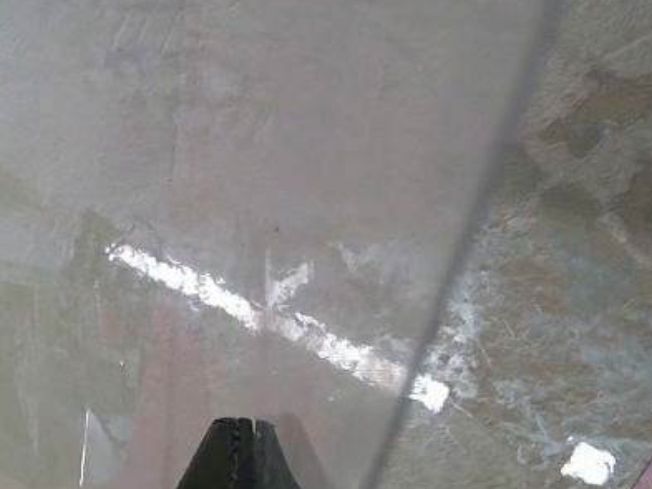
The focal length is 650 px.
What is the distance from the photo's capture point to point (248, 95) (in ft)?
0.460

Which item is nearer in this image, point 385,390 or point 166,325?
point 385,390

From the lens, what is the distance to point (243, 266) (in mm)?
153

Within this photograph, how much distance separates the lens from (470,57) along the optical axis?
120 mm

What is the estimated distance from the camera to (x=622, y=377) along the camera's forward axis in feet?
0.413

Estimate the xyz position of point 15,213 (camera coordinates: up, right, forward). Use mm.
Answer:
(9, -92, 183)

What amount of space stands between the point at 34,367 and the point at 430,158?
145 mm

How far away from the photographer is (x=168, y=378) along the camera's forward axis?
0.175 m

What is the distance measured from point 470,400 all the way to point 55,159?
0.121 m

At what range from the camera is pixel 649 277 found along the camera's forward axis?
119 mm

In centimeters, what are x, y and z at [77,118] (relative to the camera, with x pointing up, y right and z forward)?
(3.3, -6.5, 16.3)

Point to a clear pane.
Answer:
[136, 131]

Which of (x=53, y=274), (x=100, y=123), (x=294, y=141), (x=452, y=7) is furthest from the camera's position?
(x=53, y=274)

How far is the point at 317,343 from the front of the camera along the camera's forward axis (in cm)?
14.8

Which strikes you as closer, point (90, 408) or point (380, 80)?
point (380, 80)

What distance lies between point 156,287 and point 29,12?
3.12 inches

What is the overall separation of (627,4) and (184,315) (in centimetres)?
11.7

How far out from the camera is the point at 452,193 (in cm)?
12.8
